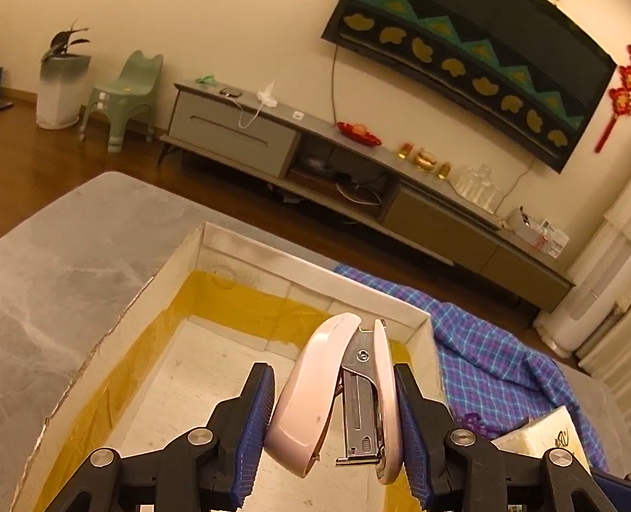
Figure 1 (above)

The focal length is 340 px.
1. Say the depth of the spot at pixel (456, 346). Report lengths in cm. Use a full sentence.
The spot at pixel (456, 346) has a depth from the camera of 46.0 cm.
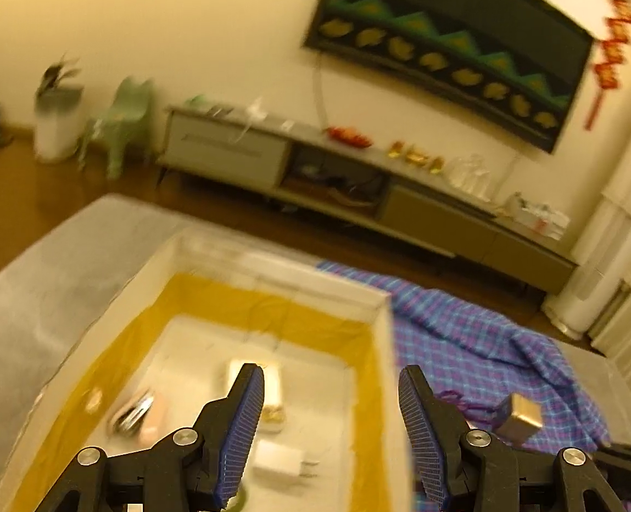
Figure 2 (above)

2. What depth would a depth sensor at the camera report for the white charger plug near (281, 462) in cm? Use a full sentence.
The camera depth at the white charger plug near (281, 462) is 24.5 cm.
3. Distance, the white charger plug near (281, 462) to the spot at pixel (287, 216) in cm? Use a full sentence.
As the crow flies, the white charger plug near (281, 462) to the spot at pixel (287, 216) is 153.9 cm.
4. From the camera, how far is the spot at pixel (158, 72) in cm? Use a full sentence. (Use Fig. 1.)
In camera coordinates, the spot at pixel (158, 72) has a depth of 149.8 cm.
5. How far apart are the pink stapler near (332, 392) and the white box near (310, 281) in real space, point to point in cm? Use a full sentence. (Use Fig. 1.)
The real-world distance between the pink stapler near (332, 392) and the white box near (310, 281) is approximately 19.0 cm.
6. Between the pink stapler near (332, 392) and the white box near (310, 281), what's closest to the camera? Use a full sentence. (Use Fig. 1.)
Comparing how far the pink stapler near (332, 392) and the white box near (310, 281) are from the camera, the nearer is the pink stapler.
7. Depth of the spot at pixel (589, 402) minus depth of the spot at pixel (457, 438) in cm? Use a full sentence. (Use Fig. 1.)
Depth-wise, the spot at pixel (589, 402) exceeds the spot at pixel (457, 438) by 43.8 cm.
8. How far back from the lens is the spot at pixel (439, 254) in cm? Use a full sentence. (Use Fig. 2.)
The z-distance from the camera to the spot at pixel (439, 254) is 170.3 cm.
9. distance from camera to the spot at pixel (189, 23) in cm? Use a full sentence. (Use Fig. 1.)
In camera coordinates, the spot at pixel (189, 23) has a depth of 141.2 cm.
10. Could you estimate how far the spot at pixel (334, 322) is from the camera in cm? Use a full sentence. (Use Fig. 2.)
From where the picture was taken, the spot at pixel (334, 322) is about 34.5 cm away.
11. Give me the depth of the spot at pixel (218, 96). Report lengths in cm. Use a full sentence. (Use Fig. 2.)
The spot at pixel (218, 96) appears at a camera distance of 163.6 cm.
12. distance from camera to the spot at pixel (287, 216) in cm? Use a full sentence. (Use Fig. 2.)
The distance from the camera to the spot at pixel (287, 216) is 173.4 cm.
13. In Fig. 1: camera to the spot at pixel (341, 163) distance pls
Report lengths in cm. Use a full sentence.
The estimated depth of the spot at pixel (341, 163) from the camera is 170.3 cm.
